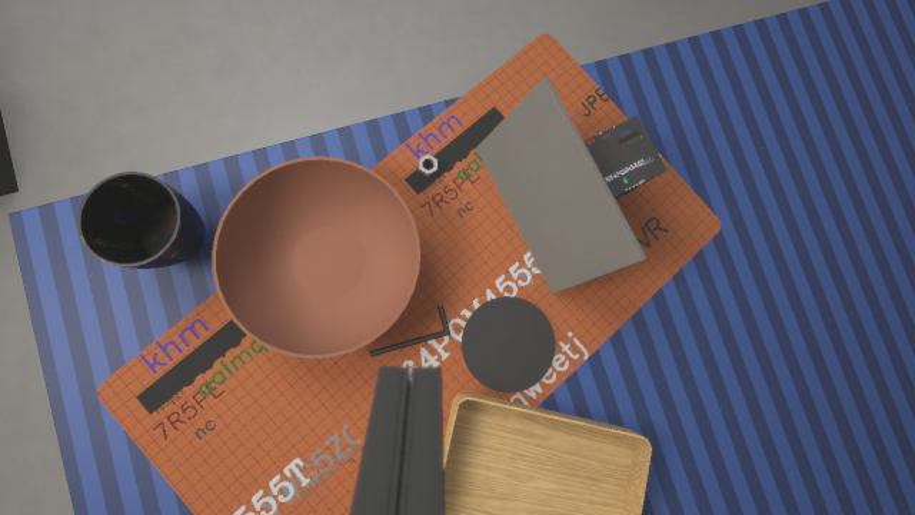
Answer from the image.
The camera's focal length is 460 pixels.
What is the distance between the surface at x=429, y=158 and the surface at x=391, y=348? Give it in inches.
8
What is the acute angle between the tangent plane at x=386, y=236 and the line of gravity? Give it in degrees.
51
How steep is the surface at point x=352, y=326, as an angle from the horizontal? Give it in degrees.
47
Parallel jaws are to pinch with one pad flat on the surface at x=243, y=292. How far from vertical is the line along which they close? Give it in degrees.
58
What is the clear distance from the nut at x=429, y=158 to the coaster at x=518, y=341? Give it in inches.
6
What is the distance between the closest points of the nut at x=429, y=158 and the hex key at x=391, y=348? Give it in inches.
5
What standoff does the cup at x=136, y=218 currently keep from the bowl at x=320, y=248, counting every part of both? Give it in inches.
1
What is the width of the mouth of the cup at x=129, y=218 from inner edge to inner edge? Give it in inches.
3
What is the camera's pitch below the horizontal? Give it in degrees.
81
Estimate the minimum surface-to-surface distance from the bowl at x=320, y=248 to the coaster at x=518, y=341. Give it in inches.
3
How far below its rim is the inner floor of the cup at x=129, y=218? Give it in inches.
3
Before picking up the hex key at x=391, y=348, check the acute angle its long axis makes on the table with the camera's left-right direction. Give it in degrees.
15
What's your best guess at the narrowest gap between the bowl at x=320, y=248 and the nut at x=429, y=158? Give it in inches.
2
